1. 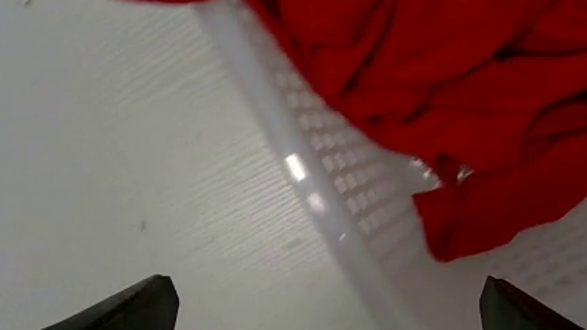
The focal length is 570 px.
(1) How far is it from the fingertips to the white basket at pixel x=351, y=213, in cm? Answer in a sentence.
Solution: The gap between the jaw tips and the white basket at pixel x=351, y=213 is about 9.5 cm.
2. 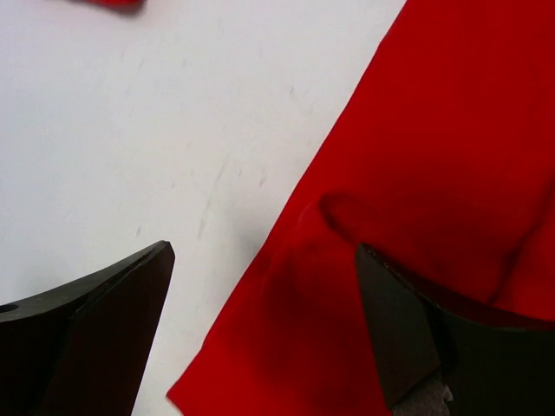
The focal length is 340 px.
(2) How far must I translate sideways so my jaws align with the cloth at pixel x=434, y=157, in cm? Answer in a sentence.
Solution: The TCP must translate sideways to align with the cloth at pixel x=434, y=157, by 8.1 cm to the right.
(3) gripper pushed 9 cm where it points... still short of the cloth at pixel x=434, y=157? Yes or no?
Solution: No.
